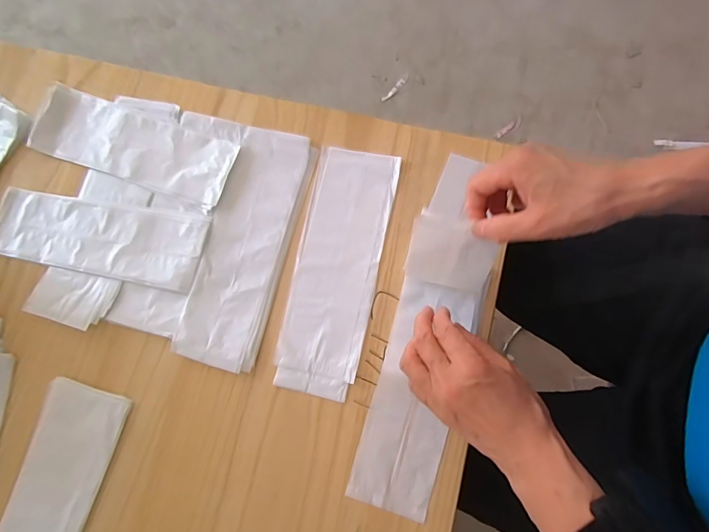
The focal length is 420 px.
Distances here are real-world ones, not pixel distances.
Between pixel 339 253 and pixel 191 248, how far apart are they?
0.159 meters

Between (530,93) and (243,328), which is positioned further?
(530,93)

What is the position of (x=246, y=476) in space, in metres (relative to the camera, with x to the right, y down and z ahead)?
(-0.105, 0.204, 0.406)

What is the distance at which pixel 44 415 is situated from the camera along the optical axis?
414mm

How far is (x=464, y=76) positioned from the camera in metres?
0.980

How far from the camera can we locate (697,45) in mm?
954

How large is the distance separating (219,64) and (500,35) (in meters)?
0.700

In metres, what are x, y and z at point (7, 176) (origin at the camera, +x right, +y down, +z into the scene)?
(-0.397, -0.102, 0.478)

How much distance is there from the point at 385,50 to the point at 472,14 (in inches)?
9.77

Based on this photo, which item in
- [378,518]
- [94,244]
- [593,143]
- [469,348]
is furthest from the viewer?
[593,143]

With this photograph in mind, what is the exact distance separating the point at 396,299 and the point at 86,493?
35.6 centimetres

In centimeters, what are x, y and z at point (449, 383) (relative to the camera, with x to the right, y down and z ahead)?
(7.1, 8.9, 31.4)

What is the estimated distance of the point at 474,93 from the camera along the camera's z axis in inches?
38.60

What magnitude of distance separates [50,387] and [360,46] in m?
0.916

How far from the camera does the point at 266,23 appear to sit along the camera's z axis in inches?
40.64

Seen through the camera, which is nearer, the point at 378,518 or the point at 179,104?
the point at 378,518

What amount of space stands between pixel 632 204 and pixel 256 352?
0.346 m

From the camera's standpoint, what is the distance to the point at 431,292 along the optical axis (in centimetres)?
42.8

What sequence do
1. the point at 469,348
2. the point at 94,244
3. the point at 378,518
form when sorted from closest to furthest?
1. the point at 469,348
2. the point at 378,518
3. the point at 94,244

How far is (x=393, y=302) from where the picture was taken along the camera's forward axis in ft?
1.422

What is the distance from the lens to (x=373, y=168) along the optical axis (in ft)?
1.521

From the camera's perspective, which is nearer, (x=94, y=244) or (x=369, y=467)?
(x=369, y=467)

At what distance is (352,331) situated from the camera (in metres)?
0.429
